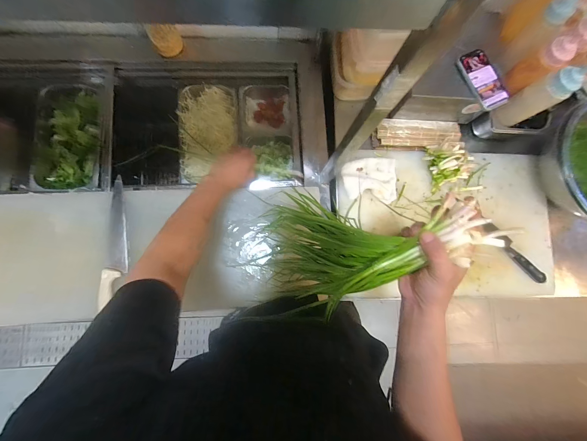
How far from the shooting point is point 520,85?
600mm

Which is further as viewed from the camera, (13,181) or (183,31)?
(13,181)

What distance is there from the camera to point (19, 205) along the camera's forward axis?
0.594 m

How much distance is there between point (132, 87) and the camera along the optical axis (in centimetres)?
66.9

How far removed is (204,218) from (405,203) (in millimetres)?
516

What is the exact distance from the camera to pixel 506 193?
0.709m

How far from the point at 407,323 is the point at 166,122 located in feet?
2.515

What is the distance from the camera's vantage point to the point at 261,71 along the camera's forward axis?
83.6 cm

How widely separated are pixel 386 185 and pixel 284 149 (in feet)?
1.060

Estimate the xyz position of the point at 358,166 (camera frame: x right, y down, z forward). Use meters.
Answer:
(0.175, -0.145, 0.674)

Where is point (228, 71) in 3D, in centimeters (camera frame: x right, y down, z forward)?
(-20.7, -47.0, 79.1)

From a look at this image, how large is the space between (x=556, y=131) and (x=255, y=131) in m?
0.823

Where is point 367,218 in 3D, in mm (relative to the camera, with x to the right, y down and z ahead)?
(200, -5, 676)

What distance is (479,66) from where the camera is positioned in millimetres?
599

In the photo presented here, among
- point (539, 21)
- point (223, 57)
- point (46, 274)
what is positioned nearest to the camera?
point (539, 21)

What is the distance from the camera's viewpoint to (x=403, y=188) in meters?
0.692

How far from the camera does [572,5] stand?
1.732 ft

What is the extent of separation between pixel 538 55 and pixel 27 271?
1.325 metres

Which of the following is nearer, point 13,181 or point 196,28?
point 196,28

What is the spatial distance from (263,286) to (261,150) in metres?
0.412

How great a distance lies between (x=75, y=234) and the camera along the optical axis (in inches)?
25.99

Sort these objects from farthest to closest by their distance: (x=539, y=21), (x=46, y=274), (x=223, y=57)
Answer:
(x=223, y=57) → (x=46, y=274) → (x=539, y=21)

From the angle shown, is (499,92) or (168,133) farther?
(168,133)
